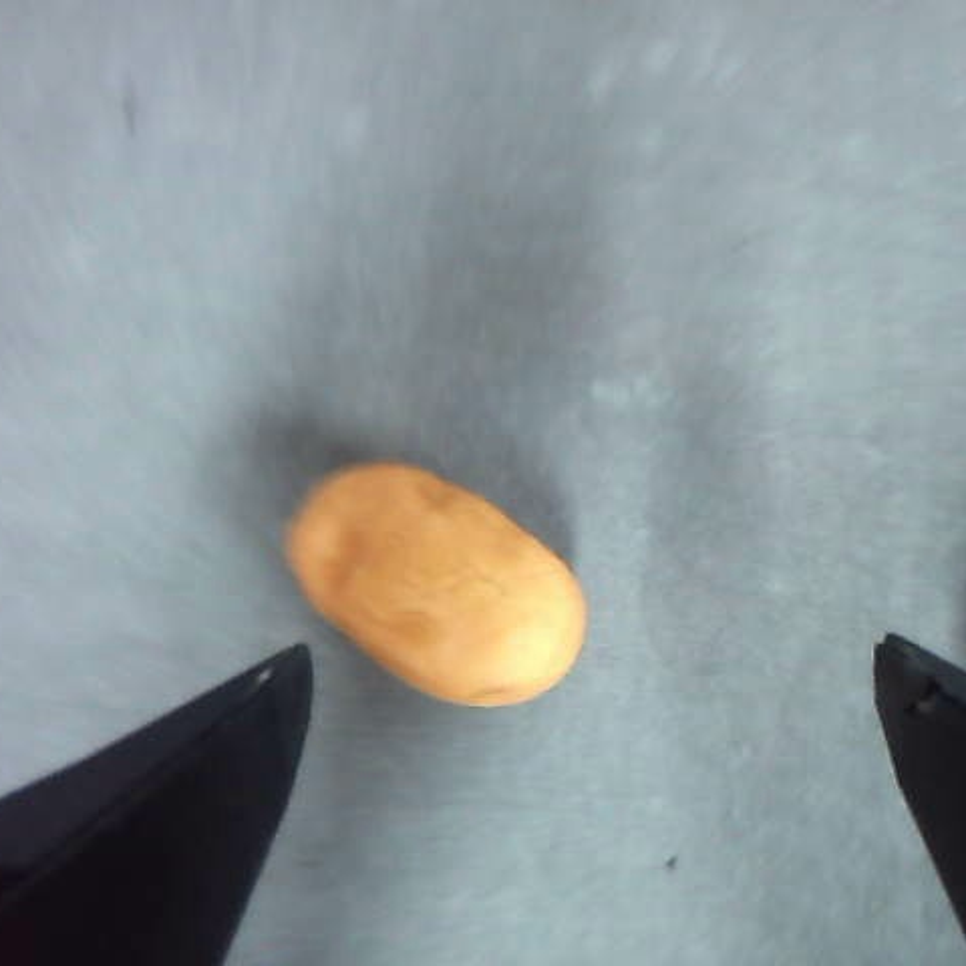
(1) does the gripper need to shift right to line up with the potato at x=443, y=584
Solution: Nope.
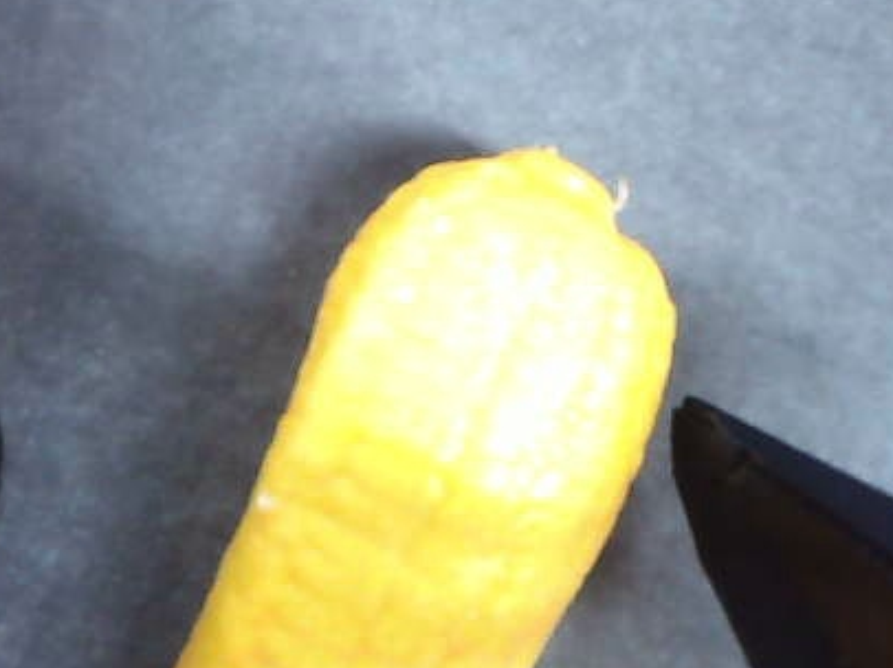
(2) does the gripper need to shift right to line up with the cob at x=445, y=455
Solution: Yep.
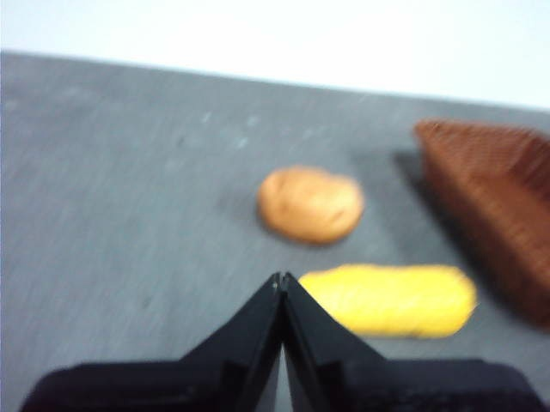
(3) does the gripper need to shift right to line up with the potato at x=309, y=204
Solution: Yep.
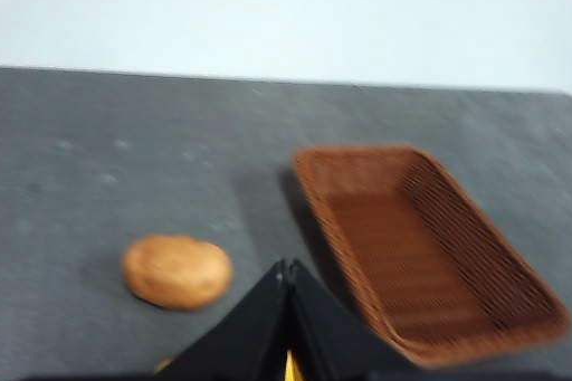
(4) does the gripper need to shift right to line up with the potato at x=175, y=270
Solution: Nope.
